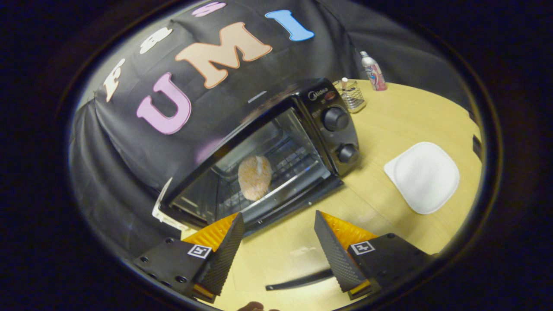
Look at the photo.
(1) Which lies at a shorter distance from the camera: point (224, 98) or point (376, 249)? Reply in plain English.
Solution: Point (376, 249), I think.
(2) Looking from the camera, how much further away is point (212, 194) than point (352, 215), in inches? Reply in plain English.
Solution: 3.4 in farther.
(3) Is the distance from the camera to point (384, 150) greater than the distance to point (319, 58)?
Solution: Nope
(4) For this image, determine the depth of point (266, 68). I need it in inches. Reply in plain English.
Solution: The depth is 19.4 in.
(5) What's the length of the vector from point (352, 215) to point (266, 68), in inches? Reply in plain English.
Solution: Estimated: 26.1 in.
